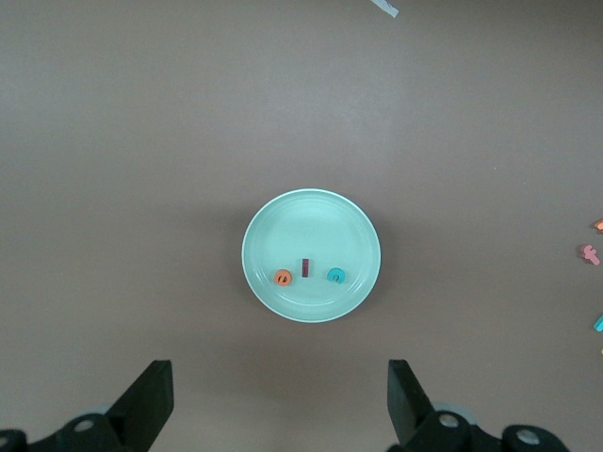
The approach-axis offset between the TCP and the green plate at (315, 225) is 14.7 inches.
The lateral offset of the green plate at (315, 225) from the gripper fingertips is 1.0 inches to the right.
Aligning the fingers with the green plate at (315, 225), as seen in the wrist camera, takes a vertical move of 1.4 inches up.
